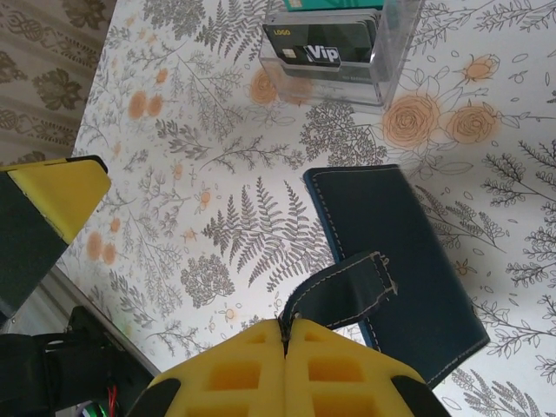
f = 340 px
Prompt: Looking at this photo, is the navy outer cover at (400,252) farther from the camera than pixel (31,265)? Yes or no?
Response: yes

